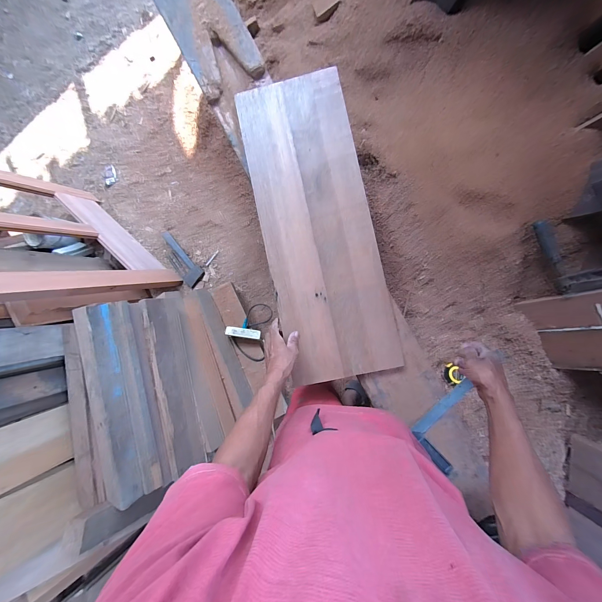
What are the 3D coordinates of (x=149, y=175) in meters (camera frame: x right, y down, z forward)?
(-0.870, -0.721, 1.541)

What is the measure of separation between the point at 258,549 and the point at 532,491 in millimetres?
392

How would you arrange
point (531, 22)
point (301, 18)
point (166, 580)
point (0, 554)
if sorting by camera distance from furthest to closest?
1. point (301, 18)
2. point (0, 554)
3. point (531, 22)
4. point (166, 580)

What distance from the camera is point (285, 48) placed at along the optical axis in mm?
1026

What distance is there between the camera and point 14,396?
2.904 ft

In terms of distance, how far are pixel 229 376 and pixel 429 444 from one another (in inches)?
32.36

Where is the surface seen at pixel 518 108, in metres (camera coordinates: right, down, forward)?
(0.567, -0.501, 0.699)

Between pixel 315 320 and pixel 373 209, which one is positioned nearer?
pixel 315 320

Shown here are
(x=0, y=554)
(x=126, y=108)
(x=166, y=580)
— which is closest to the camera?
(x=166, y=580)

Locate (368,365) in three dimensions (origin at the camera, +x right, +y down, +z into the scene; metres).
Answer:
(0.166, 0.160, 0.664)

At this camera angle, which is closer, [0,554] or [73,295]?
[0,554]

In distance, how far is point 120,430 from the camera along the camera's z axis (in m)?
0.88

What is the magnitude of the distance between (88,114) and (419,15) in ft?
6.07

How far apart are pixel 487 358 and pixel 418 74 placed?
855 mm

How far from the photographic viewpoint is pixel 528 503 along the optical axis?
363 millimetres

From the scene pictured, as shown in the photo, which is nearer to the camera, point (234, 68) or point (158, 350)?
point (234, 68)

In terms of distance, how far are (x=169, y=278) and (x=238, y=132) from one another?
0.91 m

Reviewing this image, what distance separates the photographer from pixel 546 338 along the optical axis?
82.6 cm

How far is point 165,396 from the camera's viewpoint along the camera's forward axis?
96.6 cm

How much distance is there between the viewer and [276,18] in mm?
1096

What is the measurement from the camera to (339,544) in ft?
0.74

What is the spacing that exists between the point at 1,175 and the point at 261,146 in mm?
1366

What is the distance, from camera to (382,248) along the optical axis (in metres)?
0.85
